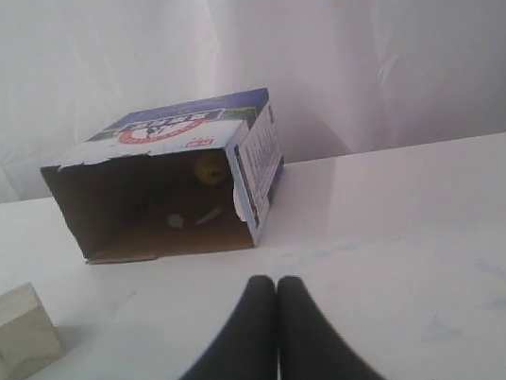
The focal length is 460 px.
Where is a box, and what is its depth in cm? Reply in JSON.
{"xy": [177, 180], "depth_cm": 78.6}
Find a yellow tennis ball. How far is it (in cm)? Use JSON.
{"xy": [211, 171], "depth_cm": 70.8}
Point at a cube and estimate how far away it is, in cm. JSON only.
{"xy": [15, 341], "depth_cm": 43.9}
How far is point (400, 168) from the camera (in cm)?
69.5
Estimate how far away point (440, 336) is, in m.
0.392
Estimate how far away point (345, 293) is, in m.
0.464
